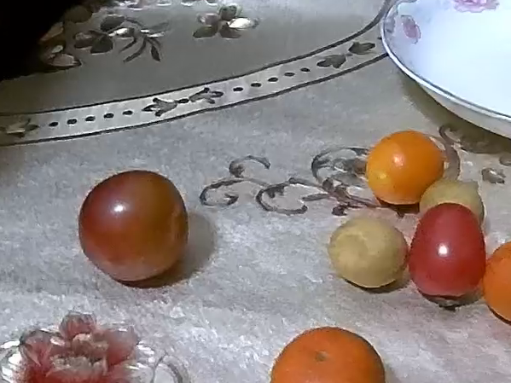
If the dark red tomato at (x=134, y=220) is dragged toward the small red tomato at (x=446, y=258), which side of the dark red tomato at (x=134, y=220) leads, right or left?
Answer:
right
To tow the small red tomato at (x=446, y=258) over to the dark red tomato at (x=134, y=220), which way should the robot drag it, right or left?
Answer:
left
